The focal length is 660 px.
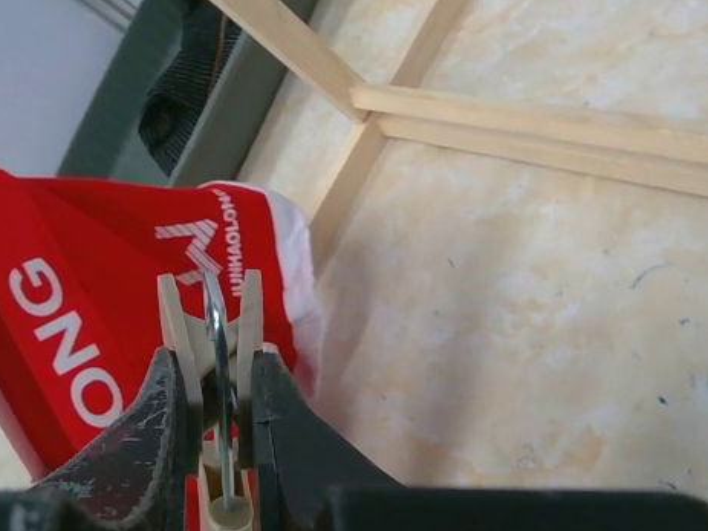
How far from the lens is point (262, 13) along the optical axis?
374mm

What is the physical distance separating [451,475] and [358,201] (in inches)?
7.71

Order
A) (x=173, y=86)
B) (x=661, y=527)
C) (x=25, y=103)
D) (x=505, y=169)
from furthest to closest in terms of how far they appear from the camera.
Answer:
(x=25, y=103), (x=173, y=86), (x=505, y=169), (x=661, y=527)

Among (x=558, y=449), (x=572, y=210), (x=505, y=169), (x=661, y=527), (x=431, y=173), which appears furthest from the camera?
(x=431, y=173)

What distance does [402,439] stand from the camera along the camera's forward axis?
361 mm

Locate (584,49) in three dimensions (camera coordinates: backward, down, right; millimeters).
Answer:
(-395, -121, 128)

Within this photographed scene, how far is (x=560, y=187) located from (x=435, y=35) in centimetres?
16.0

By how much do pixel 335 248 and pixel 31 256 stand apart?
24.0 centimetres

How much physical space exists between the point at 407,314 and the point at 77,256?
0.661 ft

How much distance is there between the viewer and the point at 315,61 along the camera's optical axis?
407 mm

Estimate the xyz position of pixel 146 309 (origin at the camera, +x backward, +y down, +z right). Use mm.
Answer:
(-266, 18, -86)

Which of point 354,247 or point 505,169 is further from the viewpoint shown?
point 354,247

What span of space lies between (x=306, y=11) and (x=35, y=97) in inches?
16.85

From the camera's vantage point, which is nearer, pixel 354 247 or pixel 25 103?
pixel 354 247

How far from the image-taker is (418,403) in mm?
366

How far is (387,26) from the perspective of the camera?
0.52 m

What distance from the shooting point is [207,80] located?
24.81 inches

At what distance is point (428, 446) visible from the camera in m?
0.35

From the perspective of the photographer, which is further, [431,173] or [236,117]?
[236,117]

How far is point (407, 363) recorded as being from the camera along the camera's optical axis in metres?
0.38

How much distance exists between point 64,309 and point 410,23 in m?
0.36

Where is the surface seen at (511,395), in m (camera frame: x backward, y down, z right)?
(-0.336, 0.063, 0.075)

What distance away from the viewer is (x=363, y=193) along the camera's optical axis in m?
0.46
